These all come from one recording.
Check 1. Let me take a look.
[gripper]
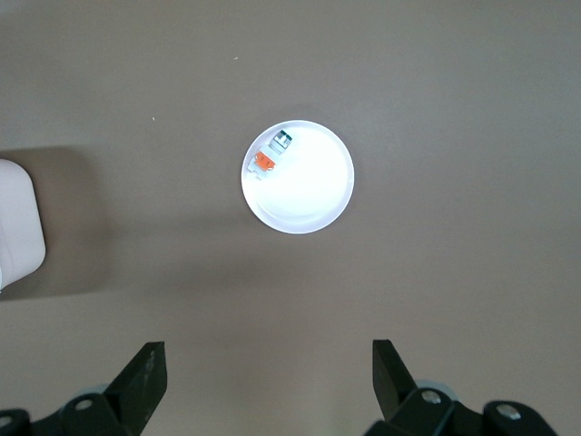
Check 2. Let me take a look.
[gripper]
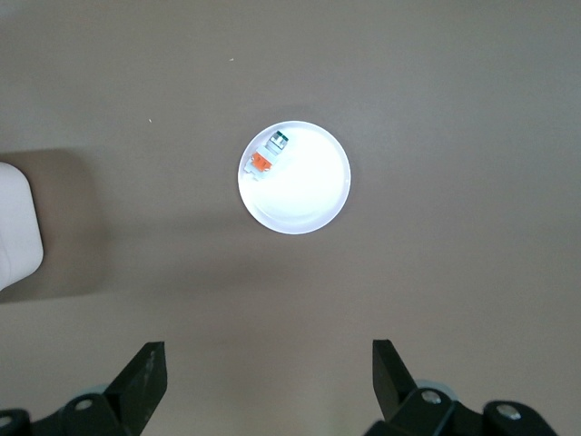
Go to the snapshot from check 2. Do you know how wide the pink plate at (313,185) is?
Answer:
The real-world width of the pink plate at (313,185) is close to 18.5 centimetres.
